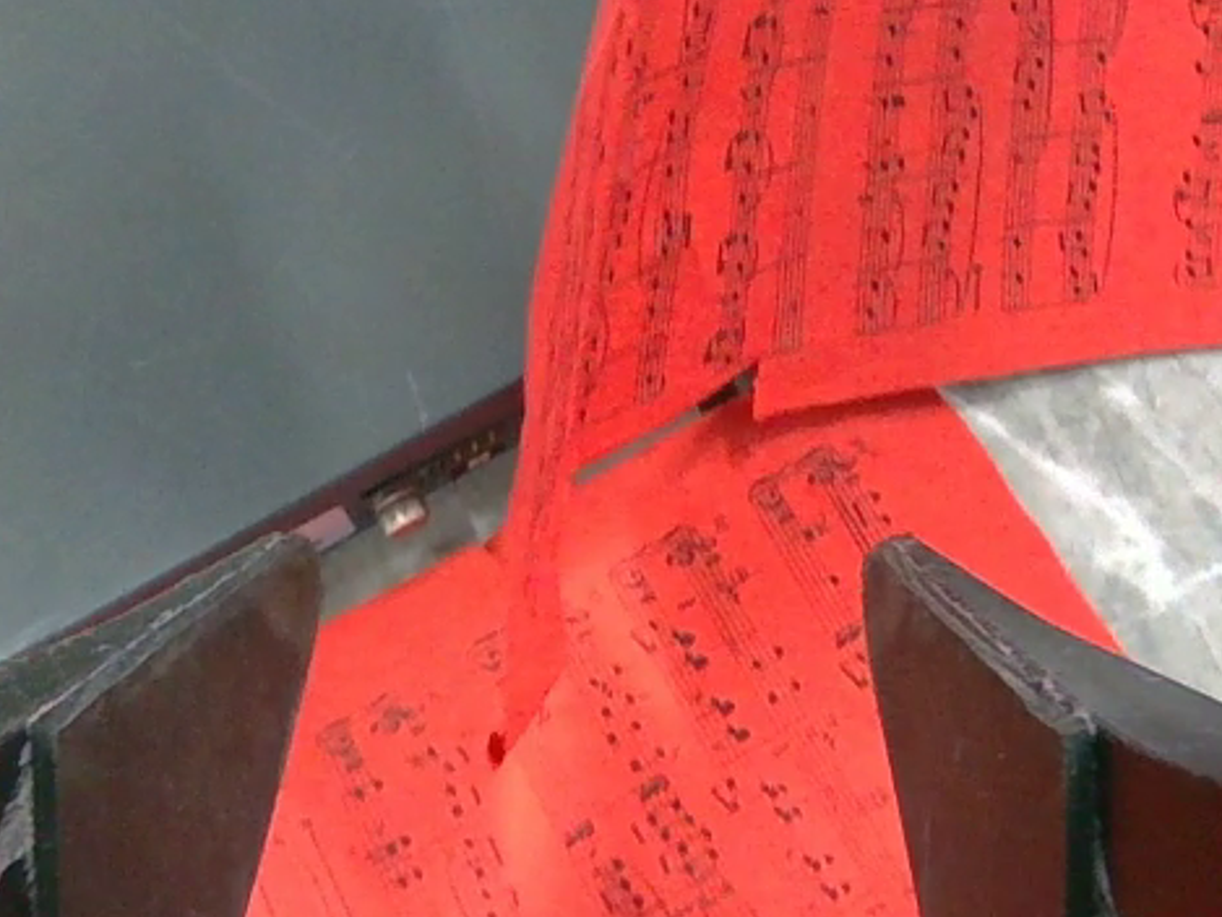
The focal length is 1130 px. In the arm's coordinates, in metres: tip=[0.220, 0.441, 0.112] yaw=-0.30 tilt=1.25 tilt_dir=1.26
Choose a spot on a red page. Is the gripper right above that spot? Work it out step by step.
Red page: pixel (639, 894)
Going straight down, the gripper lands at: (587, 680)
Gap right in the image ≈ 0.011 m
Gap up in the image ≈ -0.043 m
Image right, in the arm's axes = (cos(yaw), sin(yaw)) = (cos(-0.30), sin(-0.30)) = (0.955, -0.296)
Image up, in the arm's axes = (-sin(yaw), cos(yaw)) = (0.296, 0.955)
Move = gap right × image right + gap up × image up = 0.011 × (0.955, -0.296) + (-0.043) × (0.296, 0.955) = (-0.002, -0.044) m
New position = tip + move = (0.220, 0.441) + (-0.002, -0.044) = (0.218, 0.397) m
Length of the move = √((-0.002)² + (-0.044)²) = 0.044 m
Lined up (within 0.02 m)? 0.044 ≥ 0.02, so no
